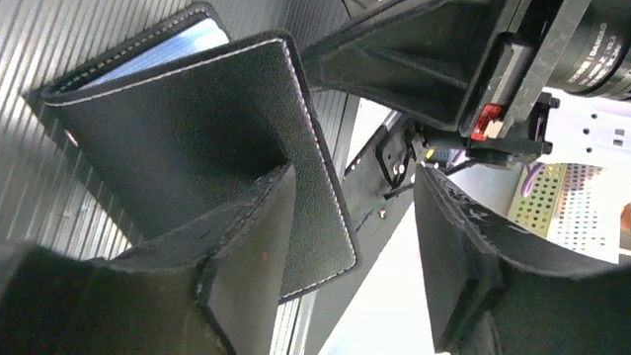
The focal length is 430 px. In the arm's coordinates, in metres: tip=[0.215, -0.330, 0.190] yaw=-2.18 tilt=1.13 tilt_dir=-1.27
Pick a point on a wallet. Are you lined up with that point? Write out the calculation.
Wallet: at (184, 110)
Spot straight below the gripper: (340, 172)
Gap right in the picture ≈ -0.046 m
Gap up in the picture ≈ 0.024 m
Picture right, in the arm's axes = (cos(yaw), sin(yaw)) = (cos(-2.18), sin(-2.18)) = (-0.572, -0.820)
Picture up, in the arm's axes = (-sin(yaw), cos(yaw)) = (0.820, -0.572)
Move = gap right × picture right + gap up × picture up = -0.046 × (-0.572, -0.820) + 0.024 × (0.820, -0.572) = (0.046, 0.024) m
Goal = tip + move = (0.215, -0.330) + (0.046, 0.024) = (0.261, -0.306) m
Distance to move = √(0.046² + 0.024²) = 0.052 m
Lined up (within 0.02 m)? 0.052 ≥ 0.02, so no
